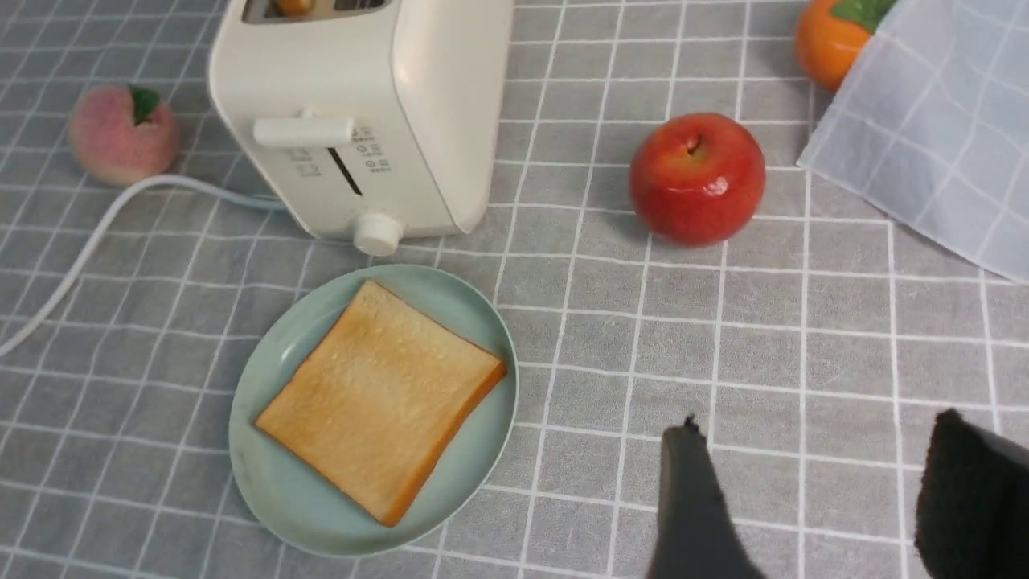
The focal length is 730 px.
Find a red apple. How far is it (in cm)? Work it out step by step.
Position in the image: (698, 162)
Opposite edges: (629, 179), (764, 179)
Apparent size = 764 − 629 = 135 px
Actual size ≈ 7.9 cm
Depth = focal length × actual size / apparent size = 730 × 7.9 / 135 = 42.7 cm
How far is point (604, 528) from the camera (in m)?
0.405
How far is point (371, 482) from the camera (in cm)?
42.5
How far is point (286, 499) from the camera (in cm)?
44.9
